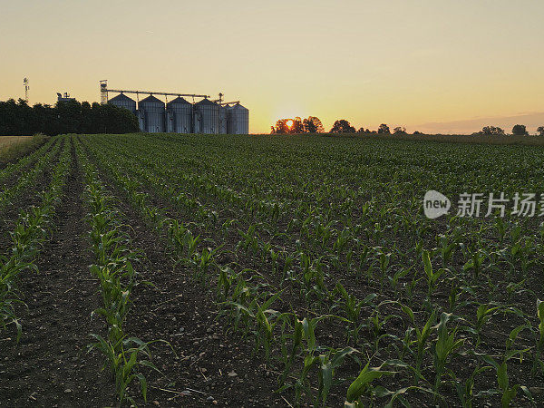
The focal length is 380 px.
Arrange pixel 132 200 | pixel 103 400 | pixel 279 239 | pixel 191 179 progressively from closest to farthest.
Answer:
1. pixel 103 400
2. pixel 279 239
3. pixel 132 200
4. pixel 191 179

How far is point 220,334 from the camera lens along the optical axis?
4271 mm

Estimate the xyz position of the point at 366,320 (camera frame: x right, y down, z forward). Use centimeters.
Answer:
(111, 137, 454)

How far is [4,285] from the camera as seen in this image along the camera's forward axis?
164 inches

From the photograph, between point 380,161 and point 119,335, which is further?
point 380,161

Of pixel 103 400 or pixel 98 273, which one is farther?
pixel 98 273

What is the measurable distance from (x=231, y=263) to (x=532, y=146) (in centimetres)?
4006

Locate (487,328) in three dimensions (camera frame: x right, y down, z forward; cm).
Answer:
(250, 145, 451)

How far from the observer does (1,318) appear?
14.0ft

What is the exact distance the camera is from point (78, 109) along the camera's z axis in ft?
243

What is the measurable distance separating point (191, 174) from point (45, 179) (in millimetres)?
5943

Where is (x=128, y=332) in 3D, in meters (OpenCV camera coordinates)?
(-1.61, 1.43, 4.22)

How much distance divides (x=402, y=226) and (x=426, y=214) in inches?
70.5

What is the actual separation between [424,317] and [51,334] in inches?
170

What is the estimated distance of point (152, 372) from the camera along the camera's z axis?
11.8ft

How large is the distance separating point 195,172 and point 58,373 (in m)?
13.9

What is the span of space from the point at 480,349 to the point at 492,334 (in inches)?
19.1

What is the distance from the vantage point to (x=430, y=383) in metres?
3.44

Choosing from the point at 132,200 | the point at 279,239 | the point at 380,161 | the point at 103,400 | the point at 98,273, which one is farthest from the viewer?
the point at 380,161

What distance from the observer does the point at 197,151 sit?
1142 inches

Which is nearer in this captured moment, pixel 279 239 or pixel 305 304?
pixel 305 304

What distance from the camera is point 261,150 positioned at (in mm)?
31878

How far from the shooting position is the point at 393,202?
10.1 m
